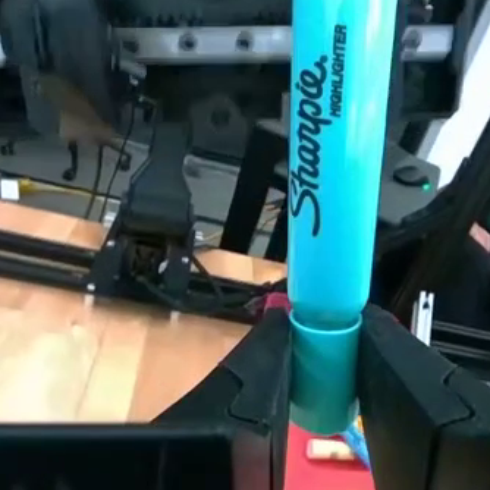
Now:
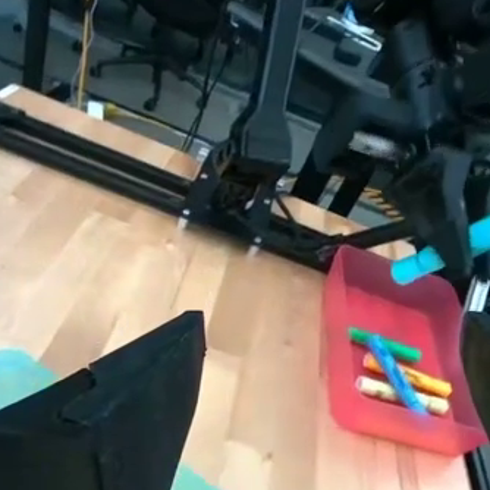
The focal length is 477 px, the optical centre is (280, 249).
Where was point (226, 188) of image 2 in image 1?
[133, 253]
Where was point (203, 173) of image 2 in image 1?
[109, 240]
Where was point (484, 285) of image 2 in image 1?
[427, 308]
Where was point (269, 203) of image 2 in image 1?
[187, 261]
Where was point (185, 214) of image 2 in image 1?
[90, 290]
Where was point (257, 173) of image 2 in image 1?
[157, 234]
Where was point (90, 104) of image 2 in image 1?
[3, 183]
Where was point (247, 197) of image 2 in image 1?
[158, 259]
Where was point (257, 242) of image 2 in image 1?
[177, 307]
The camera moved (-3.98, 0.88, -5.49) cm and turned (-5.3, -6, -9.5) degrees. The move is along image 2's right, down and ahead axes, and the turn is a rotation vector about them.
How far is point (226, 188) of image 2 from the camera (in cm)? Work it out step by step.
Match in image 1: (133, 253)
Lens distortion: small
With the camera's turn undone = (133, 253) rotated by (5.3, 6, 9.5) degrees = (190, 190)
Parallax in x = 190 − 226 = -36 px
Pixels from centre = 190 − 280 = -90 px
Depth = (focal length × move right − pixels from centre × move ahead) / parallax = (477 × (-3.98) − (-90) × (-5.49)) / (-36) = (-1898.46 − 494.1) / (-36) = -2392.56 / (-36) = 66.5 cm
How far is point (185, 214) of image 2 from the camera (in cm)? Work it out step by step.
Match in image 1: (90, 290)
Lens distortion: small
With the camera's turn undone = (90, 290) rotated by (5.3, 6, 9.5) degrees = (145, 219)
Parallax in x = 145 − 185 = -40 px
Pixels from centre = 145 − 280 = -135 px
Depth = (focal length × move right − pixels from centre × move ahead) / parallax = (477 × (-3.98) − (-135) × (-5.49)) / (-40) = (-1898.46 − 741.15) / (-40) = -2639.61 / (-40) = 66.0 cm
